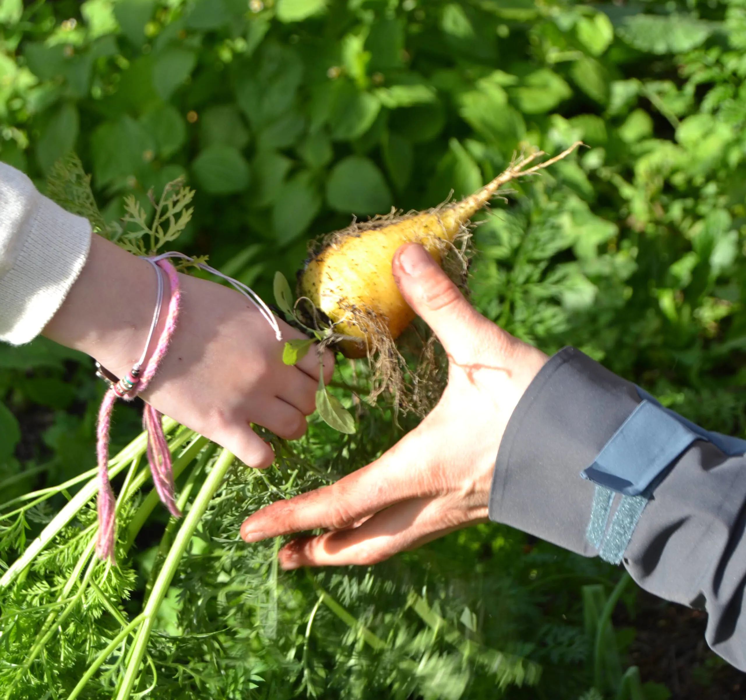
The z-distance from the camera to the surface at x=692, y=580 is 50cm.
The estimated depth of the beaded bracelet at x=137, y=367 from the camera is 52cm.
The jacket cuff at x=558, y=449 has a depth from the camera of 51cm.
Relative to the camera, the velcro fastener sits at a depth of 51cm.
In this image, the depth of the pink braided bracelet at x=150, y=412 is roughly 57cm.
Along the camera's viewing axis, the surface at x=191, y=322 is 53cm out.
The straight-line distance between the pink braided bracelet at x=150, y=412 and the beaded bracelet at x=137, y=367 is 5cm.
